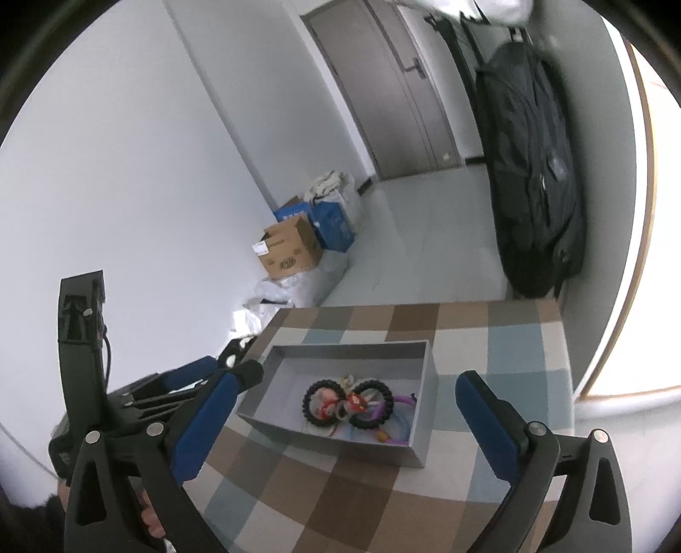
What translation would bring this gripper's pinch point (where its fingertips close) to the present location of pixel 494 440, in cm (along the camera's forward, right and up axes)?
(-6.3, 4.7, -1.1)

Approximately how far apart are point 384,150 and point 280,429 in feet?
8.324

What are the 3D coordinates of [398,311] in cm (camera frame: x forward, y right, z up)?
(35.0, 6.9, -2.1)

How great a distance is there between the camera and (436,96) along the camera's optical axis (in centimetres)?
164.3

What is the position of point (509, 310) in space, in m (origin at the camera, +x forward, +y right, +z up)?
(0.266, 0.190, -0.017)

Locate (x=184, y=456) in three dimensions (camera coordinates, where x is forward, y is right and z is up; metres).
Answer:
(0.057, -0.049, -0.048)

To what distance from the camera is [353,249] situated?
1506mm

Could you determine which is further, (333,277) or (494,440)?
(333,277)

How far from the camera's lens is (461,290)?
92.0 cm

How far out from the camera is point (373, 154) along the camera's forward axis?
228.1cm

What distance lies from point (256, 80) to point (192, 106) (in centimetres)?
59.2

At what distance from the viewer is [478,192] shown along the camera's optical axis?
1.517 m

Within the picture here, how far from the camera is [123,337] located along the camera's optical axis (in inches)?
28.40

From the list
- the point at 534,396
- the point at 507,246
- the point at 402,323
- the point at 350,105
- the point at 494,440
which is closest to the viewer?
the point at 494,440

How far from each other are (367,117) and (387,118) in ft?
0.632

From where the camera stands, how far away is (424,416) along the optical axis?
18.4cm

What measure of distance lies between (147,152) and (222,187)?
1.436ft

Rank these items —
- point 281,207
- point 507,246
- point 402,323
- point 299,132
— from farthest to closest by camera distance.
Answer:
point 299,132
point 281,207
point 507,246
point 402,323

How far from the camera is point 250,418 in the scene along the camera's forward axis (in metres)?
0.219

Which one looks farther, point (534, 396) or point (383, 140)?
point (383, 140)

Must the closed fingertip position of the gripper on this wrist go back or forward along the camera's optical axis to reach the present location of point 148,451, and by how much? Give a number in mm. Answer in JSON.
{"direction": "back", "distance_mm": 82}

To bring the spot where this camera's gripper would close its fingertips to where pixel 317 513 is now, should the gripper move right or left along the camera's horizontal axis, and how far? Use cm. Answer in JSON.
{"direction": "left", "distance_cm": 2.8}

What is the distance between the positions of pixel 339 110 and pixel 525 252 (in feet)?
7.701

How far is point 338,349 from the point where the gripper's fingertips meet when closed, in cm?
13.2

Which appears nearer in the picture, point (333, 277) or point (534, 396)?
point (534, 396)

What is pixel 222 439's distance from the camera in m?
0.279

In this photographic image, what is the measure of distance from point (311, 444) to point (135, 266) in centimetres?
100.9
